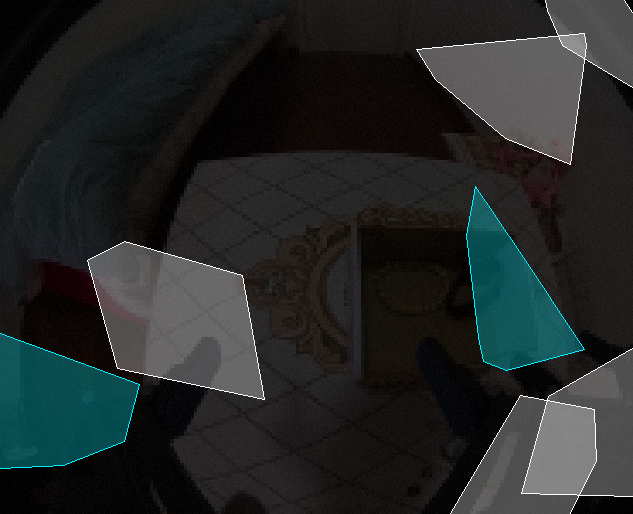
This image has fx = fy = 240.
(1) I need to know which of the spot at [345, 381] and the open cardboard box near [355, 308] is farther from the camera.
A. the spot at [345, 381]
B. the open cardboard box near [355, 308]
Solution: A. the spot at [345, 381]
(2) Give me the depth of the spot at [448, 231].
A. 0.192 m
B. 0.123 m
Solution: A. 0.192 m
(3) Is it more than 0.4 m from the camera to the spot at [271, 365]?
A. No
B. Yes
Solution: A. No
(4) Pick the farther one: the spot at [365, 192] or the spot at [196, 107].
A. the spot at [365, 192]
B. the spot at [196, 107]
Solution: B. the spot at [196, 107]
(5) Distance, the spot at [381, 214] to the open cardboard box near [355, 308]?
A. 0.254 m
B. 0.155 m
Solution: B. 0.155 m
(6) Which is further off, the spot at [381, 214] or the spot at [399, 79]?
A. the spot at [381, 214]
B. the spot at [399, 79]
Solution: B. the spot at [399, 79]
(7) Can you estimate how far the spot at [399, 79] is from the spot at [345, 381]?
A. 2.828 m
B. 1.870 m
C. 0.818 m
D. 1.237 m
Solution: B. 1.870 m
